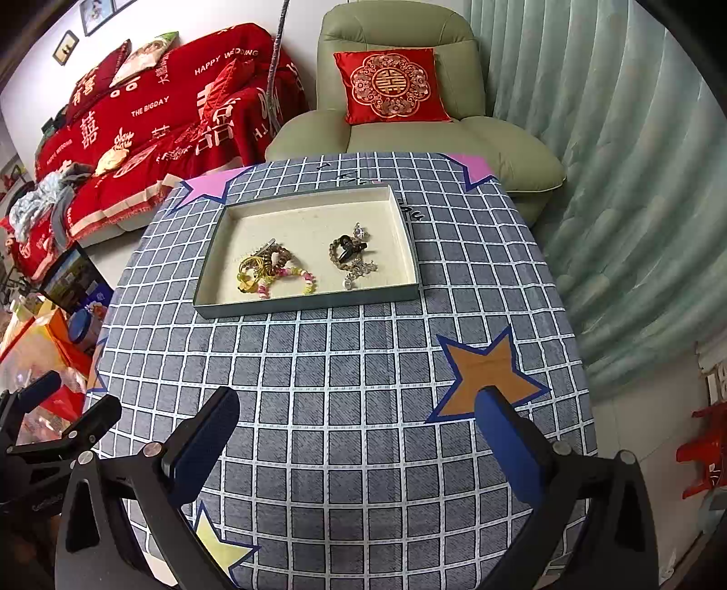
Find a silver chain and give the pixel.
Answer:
(363,268)

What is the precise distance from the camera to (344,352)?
31.7 cm

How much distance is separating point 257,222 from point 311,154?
396 mm

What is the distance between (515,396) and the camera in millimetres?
278

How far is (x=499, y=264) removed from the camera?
0.378m

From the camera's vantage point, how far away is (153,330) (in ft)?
1.126

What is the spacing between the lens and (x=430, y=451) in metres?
0.256

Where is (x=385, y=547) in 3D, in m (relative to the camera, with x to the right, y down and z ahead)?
(0.030, 0.239, 0.205)

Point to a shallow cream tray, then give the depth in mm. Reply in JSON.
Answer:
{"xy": [281, 218], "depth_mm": 440}

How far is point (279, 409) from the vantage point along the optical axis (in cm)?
28.6

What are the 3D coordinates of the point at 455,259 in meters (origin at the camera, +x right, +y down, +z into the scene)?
(0.144, -0.074, 0.383)

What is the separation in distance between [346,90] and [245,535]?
4.272ft

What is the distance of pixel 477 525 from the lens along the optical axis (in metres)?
0.208

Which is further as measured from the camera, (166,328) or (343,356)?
(166,328)

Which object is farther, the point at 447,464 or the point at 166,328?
the point at 166,328

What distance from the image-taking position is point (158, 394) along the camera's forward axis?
0.295 meters

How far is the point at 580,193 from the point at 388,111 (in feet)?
2.431

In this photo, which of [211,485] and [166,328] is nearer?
[211,485]

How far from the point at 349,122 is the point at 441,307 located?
923mm
